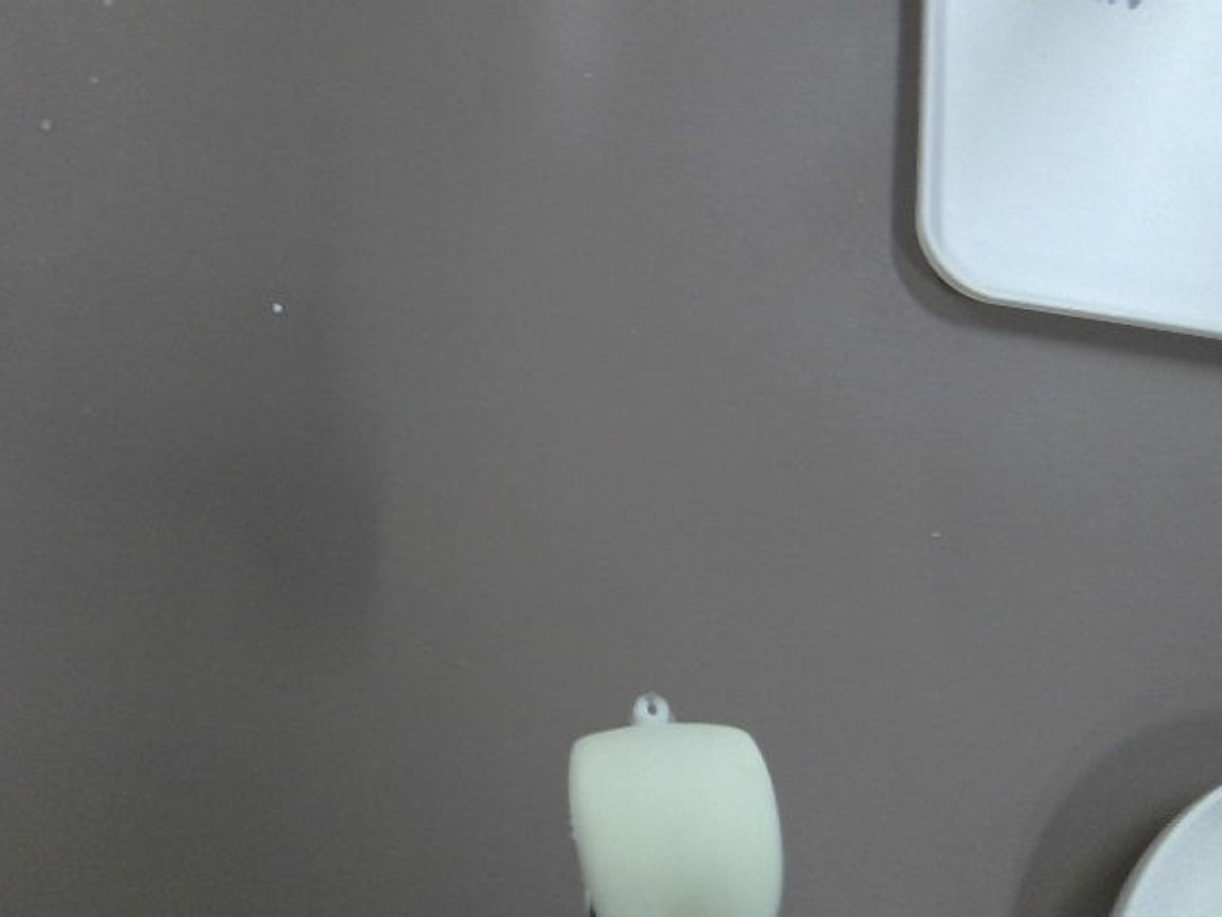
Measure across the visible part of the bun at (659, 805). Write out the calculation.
True size ≈ 3.3 cm
Endpoints: (569, 805), (776, 805)
Size in pixels = 776 - 569 = 207 px
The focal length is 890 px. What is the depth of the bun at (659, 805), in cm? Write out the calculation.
Distance from the camera = focal length × true size / size in pixels = 890 × 3.3 / 207 = 14.2 cm
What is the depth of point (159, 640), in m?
0.299
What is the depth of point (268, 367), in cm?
32.5
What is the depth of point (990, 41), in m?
0.406
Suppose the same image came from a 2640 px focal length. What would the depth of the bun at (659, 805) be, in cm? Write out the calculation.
Distance from the camera = focal length × true size / size in pixels = 2640 × 3.3 / 207 = 42.1 cm
